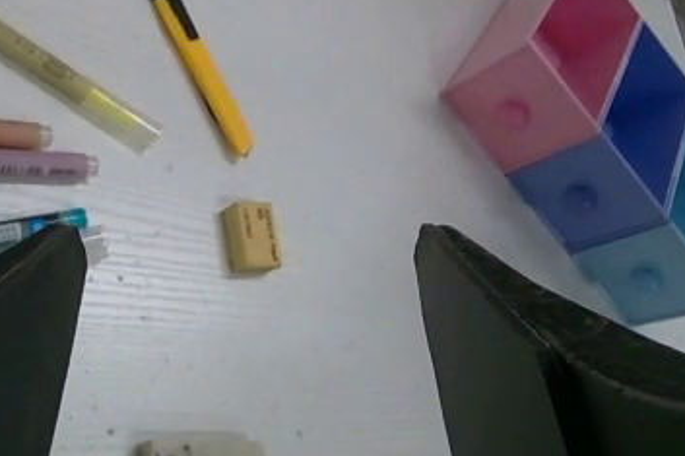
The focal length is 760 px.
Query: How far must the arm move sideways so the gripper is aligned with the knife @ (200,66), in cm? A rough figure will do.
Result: Should be 3 cm left.
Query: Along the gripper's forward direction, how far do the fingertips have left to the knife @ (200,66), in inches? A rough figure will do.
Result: 8 in more.
